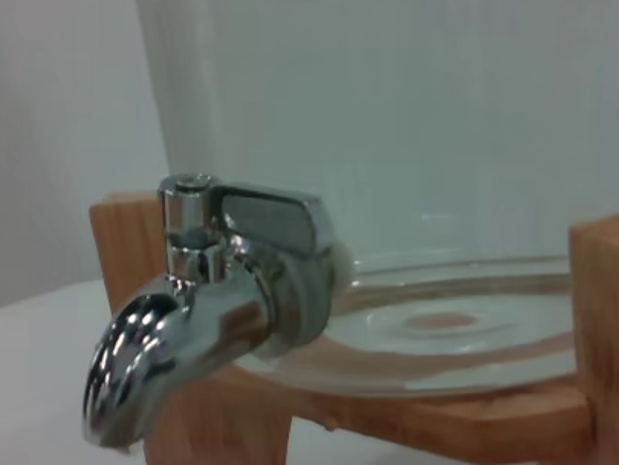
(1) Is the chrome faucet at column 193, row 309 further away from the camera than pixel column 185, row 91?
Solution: Nope
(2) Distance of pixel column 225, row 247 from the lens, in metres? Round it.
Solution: 0.21
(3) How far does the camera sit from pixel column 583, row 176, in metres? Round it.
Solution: 0.30
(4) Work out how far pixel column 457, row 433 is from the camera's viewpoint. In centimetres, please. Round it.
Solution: 21
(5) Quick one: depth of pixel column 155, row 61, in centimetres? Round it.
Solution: 24
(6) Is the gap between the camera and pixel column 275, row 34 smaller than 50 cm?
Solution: Yep
